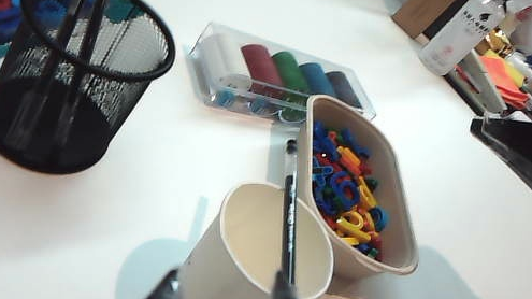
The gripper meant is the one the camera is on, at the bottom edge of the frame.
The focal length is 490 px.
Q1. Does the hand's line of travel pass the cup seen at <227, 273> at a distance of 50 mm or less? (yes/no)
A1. No.

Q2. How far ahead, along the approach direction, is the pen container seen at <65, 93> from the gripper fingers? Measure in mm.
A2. 175

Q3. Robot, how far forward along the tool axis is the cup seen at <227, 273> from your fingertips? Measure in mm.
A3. 104

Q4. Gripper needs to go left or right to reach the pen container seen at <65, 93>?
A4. left

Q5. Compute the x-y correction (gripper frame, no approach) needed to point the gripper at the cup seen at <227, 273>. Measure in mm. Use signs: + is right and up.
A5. (-15, -116)

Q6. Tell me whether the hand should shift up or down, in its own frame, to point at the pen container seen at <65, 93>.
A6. down

